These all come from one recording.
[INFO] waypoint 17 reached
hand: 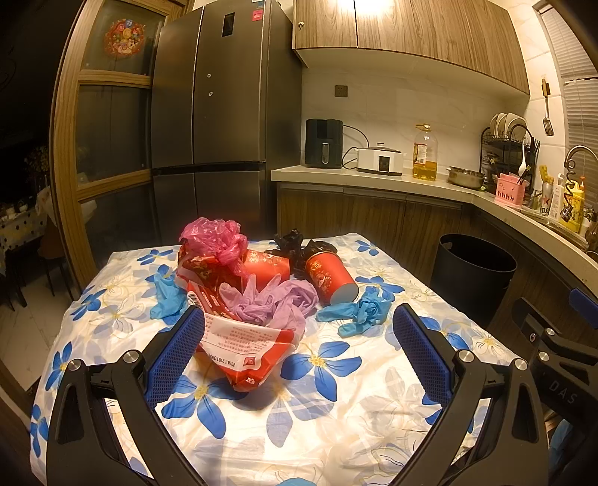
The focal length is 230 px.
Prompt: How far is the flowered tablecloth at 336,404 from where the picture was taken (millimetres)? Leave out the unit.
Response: 209

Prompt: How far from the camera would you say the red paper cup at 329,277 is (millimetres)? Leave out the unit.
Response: 358

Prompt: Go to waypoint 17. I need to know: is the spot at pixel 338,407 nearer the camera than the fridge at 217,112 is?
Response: yes

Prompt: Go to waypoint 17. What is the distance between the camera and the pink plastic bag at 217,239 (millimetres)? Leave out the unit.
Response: 350

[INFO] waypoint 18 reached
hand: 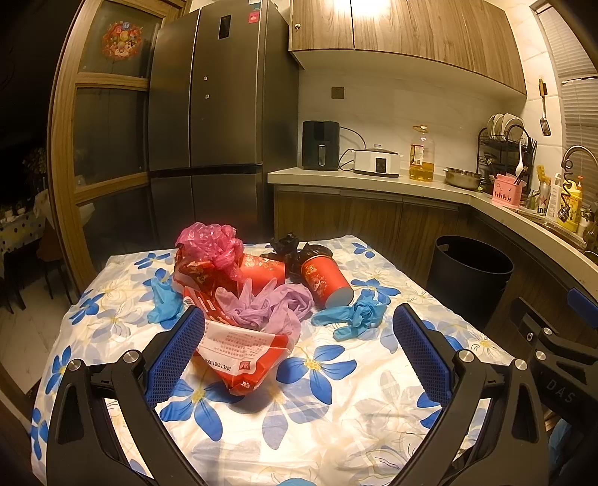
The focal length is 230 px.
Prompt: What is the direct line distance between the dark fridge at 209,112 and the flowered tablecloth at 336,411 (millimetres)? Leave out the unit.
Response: 1130

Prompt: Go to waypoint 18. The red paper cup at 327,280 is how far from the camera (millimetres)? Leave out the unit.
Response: 359

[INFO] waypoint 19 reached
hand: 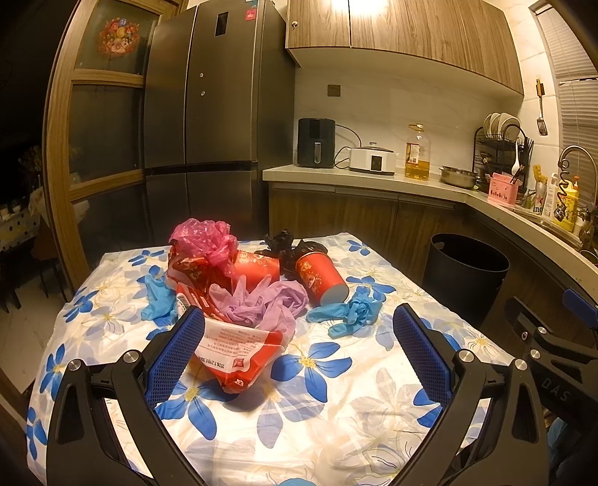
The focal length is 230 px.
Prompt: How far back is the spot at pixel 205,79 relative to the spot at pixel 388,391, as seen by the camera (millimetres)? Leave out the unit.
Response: 575

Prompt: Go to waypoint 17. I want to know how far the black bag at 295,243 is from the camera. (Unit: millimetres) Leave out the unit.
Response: 454

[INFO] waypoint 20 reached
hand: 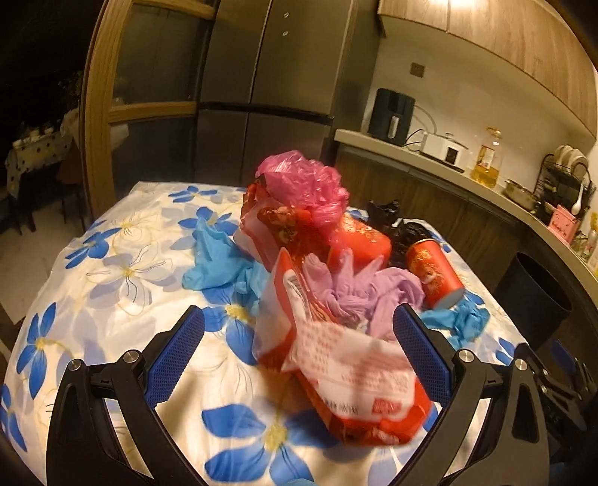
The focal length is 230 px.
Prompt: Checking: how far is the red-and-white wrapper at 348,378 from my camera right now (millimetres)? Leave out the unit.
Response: 111

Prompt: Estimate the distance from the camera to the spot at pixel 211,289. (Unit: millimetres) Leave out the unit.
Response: 224

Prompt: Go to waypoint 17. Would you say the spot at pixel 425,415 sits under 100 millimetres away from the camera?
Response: no

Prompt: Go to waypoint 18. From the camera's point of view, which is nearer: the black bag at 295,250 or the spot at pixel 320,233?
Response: black bag at 295,250

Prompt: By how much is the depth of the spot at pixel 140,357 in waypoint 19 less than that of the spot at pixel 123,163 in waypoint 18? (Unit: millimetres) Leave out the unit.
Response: 948

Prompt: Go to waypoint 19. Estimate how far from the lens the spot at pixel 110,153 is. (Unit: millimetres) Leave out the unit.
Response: 905

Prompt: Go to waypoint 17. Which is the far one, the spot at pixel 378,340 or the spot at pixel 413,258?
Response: spot at pixel 413,258

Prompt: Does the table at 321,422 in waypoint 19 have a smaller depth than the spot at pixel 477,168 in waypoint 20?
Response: yes

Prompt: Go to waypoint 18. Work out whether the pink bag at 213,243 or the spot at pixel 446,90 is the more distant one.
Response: spot at pixel 446,90

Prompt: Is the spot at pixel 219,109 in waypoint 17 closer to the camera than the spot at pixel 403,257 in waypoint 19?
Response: yes

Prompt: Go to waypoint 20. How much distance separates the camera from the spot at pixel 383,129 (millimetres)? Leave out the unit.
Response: 1031

